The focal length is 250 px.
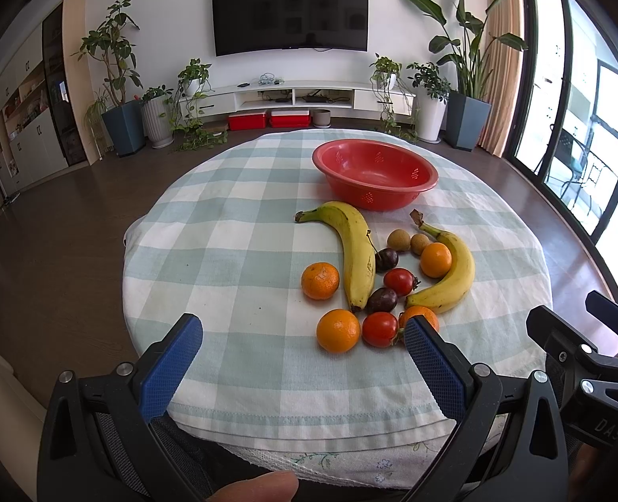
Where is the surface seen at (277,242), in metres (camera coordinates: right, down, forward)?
(-0.039, -0.011, 0.307)

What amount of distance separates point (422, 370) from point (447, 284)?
0.170 meters

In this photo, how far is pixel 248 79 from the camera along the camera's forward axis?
1836 millimetres

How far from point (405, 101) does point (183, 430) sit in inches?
89.67

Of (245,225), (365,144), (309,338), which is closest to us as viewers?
(309,338)

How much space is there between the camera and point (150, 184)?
1436mm

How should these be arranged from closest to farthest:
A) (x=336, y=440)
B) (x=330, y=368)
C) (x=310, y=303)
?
(x=336, y=440)
(x=330, y=368)
(x=310, y=303)

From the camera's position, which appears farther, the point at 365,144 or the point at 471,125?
the point at 471,125

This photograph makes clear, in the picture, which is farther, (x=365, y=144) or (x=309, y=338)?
(x=365, y=144)

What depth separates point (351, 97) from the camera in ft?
5.801

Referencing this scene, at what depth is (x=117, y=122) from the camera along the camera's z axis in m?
1.576

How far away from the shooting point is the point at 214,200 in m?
0.368

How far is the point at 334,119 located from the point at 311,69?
56.1cm

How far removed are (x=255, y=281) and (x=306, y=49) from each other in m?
2.308

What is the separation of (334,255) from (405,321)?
123 mm

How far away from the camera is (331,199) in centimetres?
37.7

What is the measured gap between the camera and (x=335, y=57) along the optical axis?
5.622 ft

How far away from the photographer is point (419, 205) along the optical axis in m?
0.370

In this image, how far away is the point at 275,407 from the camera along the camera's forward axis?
0.166m

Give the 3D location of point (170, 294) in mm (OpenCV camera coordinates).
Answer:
(-157, 50, 244)

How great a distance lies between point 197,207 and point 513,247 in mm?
523

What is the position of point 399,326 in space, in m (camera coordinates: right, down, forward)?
(0.080, 0.067, 0.201)
